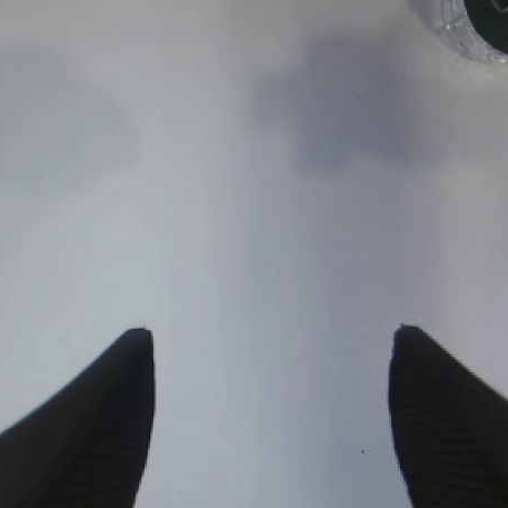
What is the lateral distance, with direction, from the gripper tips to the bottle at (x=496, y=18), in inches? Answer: 3.6in to the right
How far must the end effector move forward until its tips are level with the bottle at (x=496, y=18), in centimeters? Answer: 13.8cm
